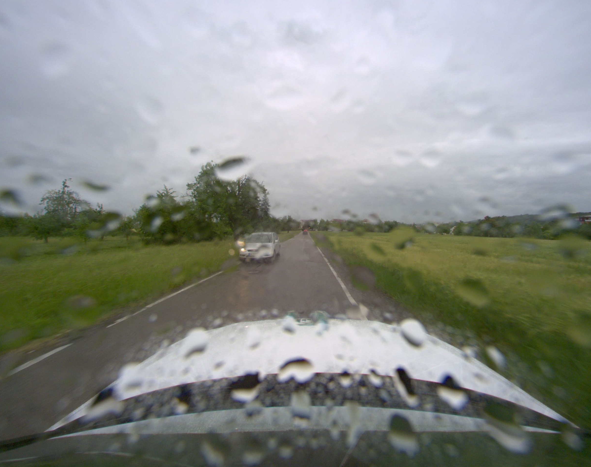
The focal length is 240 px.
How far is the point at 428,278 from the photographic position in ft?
15.6

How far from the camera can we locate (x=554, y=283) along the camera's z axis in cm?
510

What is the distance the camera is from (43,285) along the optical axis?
21.0 feet

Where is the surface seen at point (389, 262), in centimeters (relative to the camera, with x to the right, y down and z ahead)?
(288, 88, 714)

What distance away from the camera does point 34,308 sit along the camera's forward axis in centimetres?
499

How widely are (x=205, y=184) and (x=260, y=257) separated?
53.2 ft

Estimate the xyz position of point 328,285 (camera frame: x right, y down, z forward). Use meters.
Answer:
(0.94, 1.44, 6.64)

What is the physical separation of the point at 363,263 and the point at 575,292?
5.17 metres

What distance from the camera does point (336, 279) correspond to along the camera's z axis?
729 cm

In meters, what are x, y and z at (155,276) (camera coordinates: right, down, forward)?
(-3.95, 1.21, 6.88)

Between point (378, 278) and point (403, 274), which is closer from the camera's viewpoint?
point (403, 274)

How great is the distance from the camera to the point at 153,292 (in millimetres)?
6166

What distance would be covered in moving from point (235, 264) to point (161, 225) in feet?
89.1

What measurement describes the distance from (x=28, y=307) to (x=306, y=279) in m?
6.13

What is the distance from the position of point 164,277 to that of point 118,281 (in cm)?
113

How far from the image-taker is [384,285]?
5.92m

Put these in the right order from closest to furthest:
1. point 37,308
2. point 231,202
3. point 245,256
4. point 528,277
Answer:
point 37,308, point 528,277, point 245,256, point 231,202

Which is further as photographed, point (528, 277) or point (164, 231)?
point (164, 231)

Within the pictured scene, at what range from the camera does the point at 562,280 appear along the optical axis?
17.6 feet

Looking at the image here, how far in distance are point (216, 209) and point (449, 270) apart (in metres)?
22.8

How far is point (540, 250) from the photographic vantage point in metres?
12.0

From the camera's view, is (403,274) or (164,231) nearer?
(403,274)

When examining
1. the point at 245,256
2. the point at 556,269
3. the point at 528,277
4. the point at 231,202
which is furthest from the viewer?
the point at 231,202
